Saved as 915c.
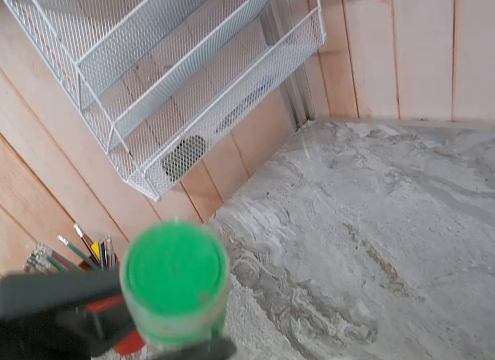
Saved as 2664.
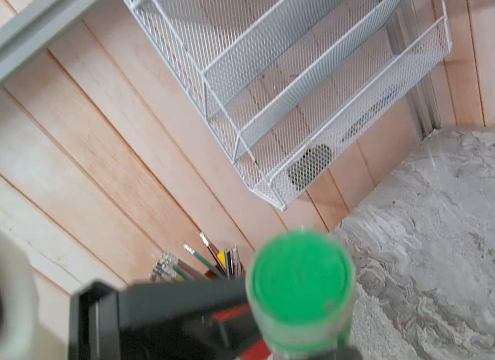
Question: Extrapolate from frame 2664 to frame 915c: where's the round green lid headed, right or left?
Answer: left

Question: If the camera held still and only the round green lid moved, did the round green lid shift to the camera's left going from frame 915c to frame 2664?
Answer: no

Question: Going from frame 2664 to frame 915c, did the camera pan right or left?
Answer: right

